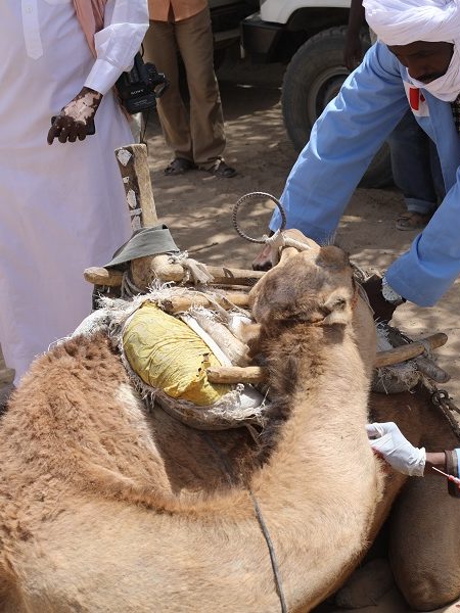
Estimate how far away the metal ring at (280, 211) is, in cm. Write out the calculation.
Opposite edges: (231, 217), (286, 217)
True size ~ 19.4 cm
Size in the image = 286 - 231 = 55 px
Focal length ~ 960 px
Depth = focal length * true size / size in the image = 960 * 19.4 / 55 = 338.6 cm
